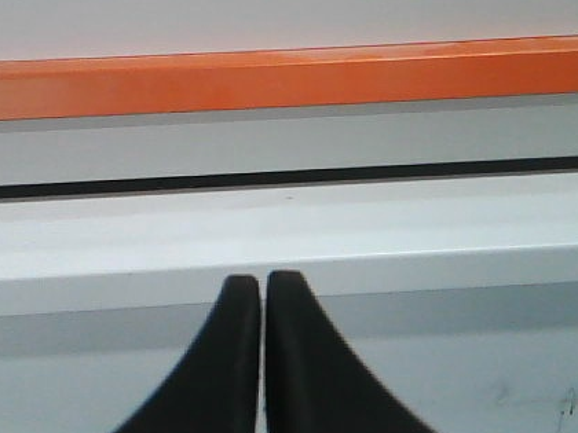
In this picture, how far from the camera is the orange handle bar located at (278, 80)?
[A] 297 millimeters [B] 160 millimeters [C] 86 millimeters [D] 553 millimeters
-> A
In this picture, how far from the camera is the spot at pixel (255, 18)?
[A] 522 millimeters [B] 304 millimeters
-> B
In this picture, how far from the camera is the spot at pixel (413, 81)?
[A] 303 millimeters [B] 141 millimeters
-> A
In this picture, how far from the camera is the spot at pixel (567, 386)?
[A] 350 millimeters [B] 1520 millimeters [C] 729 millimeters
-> A
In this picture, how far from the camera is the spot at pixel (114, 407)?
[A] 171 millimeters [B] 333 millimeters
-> B
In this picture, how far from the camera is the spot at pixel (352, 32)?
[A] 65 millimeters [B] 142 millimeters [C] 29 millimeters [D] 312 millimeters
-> D
